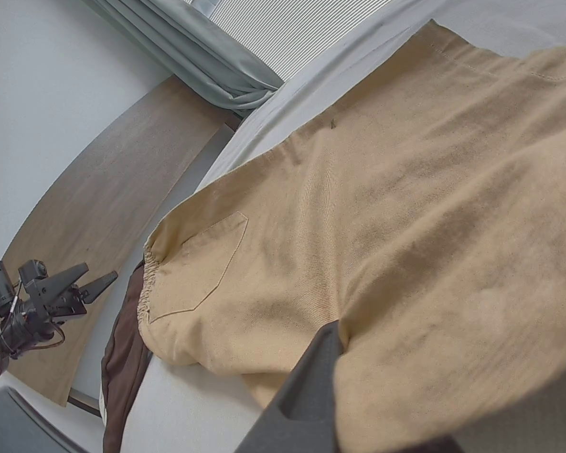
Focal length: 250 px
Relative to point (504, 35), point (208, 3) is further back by 834 millimetres.
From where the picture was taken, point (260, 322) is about 153 millimetres away.
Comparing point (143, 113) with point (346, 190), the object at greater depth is point (143, 113).
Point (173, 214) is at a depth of 375 millimetres.
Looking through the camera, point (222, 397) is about 166 millimetres away.
